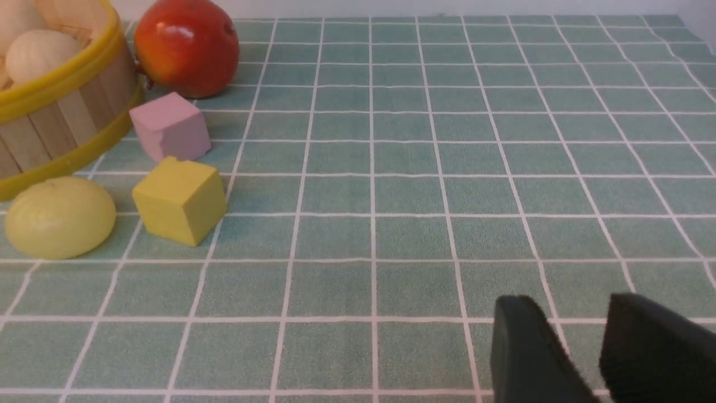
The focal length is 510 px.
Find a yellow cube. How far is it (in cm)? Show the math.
Location: (177, 195)
Edges: (135, 187), (225, 213)
Span in pixels = sqrt((225 - 135)^2 + (213 - 187)^2) = 94 px
Actual span: about 5.4 cm
Distance = focal length * actual span / span in pixels = 510 * 5.4 / 94 = 29.3 cm
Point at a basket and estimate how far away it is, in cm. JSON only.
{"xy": [65, 121], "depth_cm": 33.9}
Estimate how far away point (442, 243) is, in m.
0.310
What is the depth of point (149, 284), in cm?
28.8
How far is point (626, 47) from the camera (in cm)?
49.3
